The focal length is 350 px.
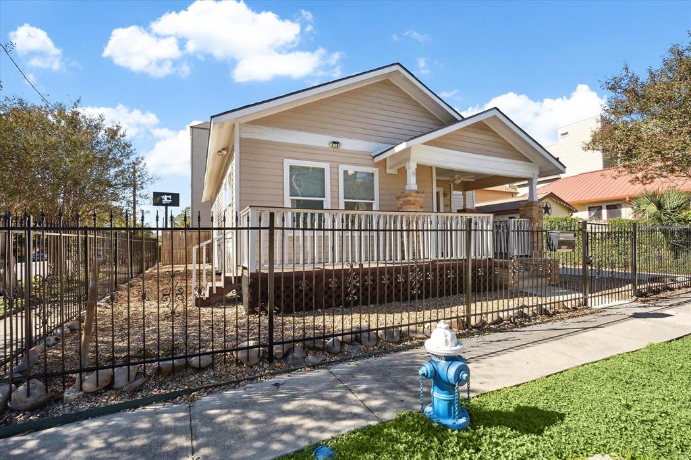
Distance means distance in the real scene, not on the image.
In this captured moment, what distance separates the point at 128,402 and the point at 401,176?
27.0ft

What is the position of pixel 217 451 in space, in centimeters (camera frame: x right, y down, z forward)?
(-100, 173, 270)

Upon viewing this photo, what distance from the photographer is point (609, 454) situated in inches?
104

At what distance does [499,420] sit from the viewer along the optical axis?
3088 millimetres

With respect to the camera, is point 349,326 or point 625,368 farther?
point 349,326

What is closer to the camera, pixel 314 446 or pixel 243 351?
pixel 314 446

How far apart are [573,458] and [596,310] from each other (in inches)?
242

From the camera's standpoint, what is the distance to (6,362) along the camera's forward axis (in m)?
3.79

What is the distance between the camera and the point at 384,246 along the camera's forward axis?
854 centimetres

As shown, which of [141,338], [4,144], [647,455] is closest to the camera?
[647,455]

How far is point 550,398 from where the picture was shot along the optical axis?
3.50m

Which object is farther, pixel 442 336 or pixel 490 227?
pixel 490 227

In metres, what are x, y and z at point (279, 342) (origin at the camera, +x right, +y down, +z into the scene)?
(-0.86, 1.47, 4.54)

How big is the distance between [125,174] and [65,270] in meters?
14.4

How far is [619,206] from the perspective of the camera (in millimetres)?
25281

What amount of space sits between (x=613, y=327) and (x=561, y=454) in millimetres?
4661

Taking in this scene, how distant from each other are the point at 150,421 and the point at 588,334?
6.33 metres

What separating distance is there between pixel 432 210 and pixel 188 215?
32.9 meters

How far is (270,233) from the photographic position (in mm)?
4641

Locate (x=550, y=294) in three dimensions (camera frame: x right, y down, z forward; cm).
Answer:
(440, 138, 746)

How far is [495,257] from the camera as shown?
423 inches

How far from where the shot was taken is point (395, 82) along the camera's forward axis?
403 inches

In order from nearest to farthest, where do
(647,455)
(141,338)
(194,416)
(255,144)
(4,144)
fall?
(647,455) → (194,416) → (141,338) → (255,144) → (4,144)
